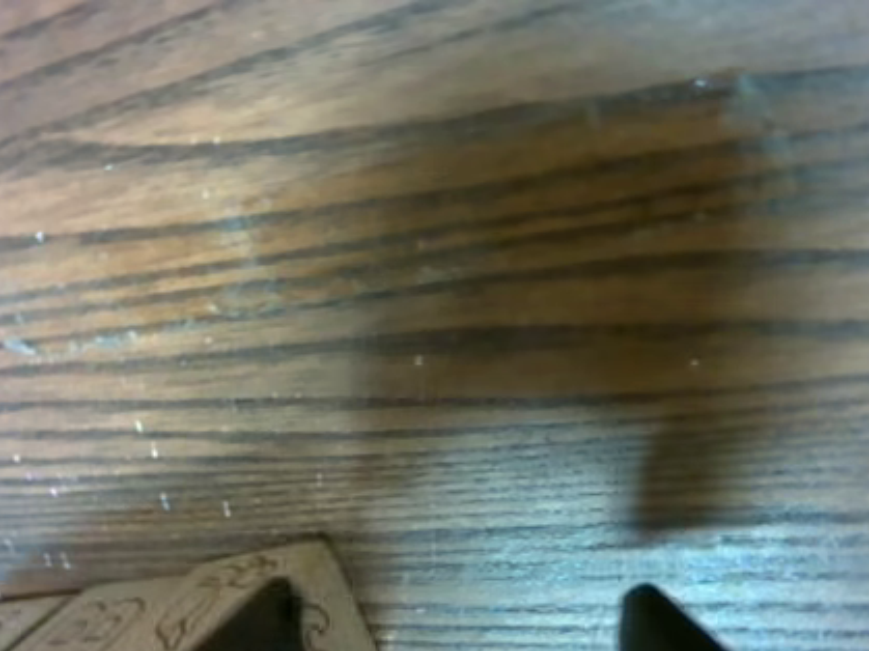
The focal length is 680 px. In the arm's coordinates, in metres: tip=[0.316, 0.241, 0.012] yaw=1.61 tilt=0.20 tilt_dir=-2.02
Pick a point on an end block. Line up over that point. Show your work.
End block: at (320, 620)
Spot straight below the gripper: (499, 541)
Gap right in the image ≈ -0.030 m
Gap up in the image ≈ -0.014 m
Image right, in the arm's axes = (cos(yaw), sin(yaw)) = (cos(1.61), sin(1.61)) = (-0.039, 0.999)
Image up, in the arm's axes = (-sin(yaw), cos(yaw)) = (-0.999, -0.039)
Move = gap right × image right + gap up × image up = -0.030 × (-0.039, 0.999) + (-0.014) × (-0.999, -0.039) = (0.015, -0.029) m
Target = tip + move = (0.316, 0.241) + (0.015, -0.029) = (0.331, 0.212) m
Length of the move = √(0.015² + (-0.029)²) = 0.033 m
Lined up before the move (within 0.02 m)? 0.033 ≥ 0.02, so no
